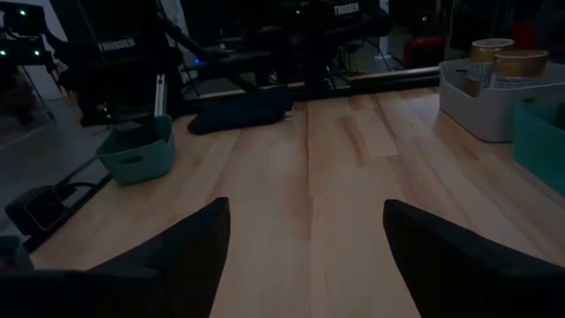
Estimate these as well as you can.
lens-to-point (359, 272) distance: 25.5 cm.
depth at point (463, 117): 46.2 cm.
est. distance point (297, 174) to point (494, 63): 31.5 cm.
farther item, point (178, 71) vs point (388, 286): Point (178, 71).
